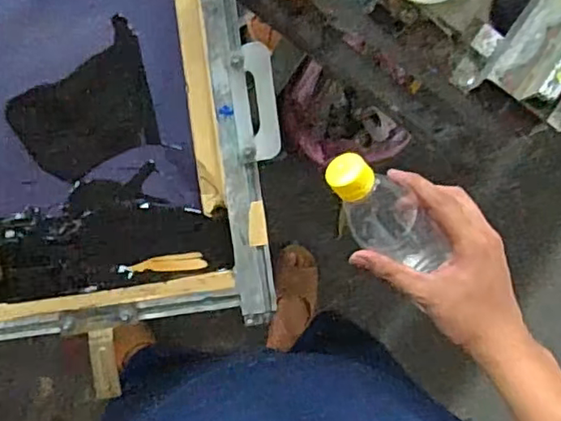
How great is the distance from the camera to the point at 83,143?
2.141 ft

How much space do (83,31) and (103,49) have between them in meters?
0.03

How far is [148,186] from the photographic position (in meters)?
0.66

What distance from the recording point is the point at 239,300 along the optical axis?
2.136 ft

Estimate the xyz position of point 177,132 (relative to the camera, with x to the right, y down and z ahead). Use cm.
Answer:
(-11.9, -8.8, 66.0)

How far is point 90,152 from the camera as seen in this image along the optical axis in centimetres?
65.4

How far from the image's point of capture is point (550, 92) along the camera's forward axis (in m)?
0.55

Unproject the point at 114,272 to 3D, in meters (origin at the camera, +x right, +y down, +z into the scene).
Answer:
(-0.189, 0.069, 0.657)

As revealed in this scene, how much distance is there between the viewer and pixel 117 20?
25.34 inches

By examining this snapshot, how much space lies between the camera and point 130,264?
66.0 centimetres

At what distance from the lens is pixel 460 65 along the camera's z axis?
0.63 meters

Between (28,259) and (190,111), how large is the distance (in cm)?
24.2

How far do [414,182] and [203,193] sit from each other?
0.851 ft

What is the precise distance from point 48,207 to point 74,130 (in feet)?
0.30

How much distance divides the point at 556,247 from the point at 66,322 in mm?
1271

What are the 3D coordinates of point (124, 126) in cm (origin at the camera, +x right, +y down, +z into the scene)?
(-17.8, -9.4, 65.6)

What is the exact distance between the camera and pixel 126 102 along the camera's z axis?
2.150 ft

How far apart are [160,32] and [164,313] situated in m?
0.31
